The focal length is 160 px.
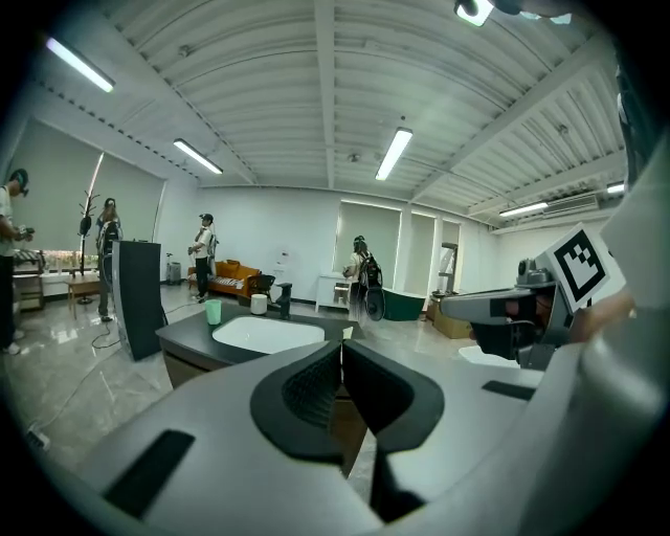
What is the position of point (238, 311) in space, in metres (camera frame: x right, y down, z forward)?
(-0.532, 0.245, 0.744)

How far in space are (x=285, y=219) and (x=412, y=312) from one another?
355.0cm

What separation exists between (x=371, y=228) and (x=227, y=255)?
3.616 metres

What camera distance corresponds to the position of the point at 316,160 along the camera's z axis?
104.12 inches

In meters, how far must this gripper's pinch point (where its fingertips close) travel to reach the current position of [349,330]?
0.615

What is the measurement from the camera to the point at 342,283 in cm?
313.1

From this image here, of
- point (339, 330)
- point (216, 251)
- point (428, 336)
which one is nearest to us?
point (339, 330)

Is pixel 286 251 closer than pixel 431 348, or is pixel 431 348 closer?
pixel 431 348

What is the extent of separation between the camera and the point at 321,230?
3.608 metres

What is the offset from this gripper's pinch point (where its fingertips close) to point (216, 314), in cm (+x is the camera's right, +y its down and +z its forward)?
(-51.9, 15.2, 44.2)

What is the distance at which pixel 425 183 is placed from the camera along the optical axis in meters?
2.780

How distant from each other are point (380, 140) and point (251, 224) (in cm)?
324.9

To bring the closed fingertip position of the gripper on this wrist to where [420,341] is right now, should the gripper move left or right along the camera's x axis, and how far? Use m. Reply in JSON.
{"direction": "right", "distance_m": 1.266}

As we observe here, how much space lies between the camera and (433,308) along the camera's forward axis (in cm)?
310.8

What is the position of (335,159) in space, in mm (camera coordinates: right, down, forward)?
(-50, -1927, 2565)

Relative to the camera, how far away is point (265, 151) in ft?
7.733

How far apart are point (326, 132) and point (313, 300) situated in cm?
320.4

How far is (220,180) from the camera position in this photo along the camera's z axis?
330.1cm

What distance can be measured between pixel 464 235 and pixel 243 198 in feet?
19.562

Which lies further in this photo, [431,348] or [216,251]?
[216,251]

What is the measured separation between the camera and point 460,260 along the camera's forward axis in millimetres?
3760

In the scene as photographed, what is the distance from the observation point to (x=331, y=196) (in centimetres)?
361.2

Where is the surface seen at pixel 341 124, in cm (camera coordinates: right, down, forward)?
(4.7, -188.4, 169.1)

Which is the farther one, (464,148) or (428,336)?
(428,336)

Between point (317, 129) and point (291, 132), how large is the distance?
41.4 cm

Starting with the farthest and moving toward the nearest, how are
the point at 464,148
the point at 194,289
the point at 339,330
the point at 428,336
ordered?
the point at 194,289 > the point at 428,336 > the point at 464,148 > the point at 339,330

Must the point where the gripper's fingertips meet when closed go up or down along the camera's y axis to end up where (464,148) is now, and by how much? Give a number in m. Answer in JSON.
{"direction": "up", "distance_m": 1.729}
